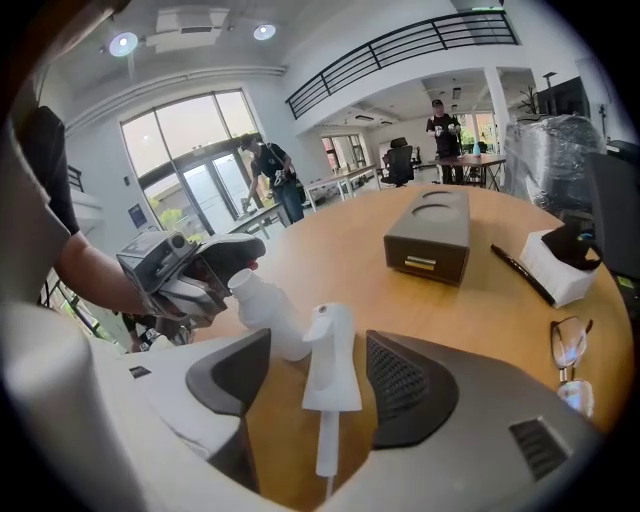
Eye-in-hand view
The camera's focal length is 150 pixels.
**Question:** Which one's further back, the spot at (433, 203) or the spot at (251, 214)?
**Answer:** spot at (251, 214)

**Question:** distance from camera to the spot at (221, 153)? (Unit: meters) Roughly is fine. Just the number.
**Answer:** 3.8

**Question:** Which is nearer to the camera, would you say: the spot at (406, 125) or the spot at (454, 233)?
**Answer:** spot at (454, 233)

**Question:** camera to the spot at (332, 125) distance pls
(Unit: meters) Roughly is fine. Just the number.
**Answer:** 5.3

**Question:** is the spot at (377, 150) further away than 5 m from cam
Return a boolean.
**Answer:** true

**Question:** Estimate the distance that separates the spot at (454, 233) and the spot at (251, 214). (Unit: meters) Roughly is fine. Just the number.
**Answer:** 2.3

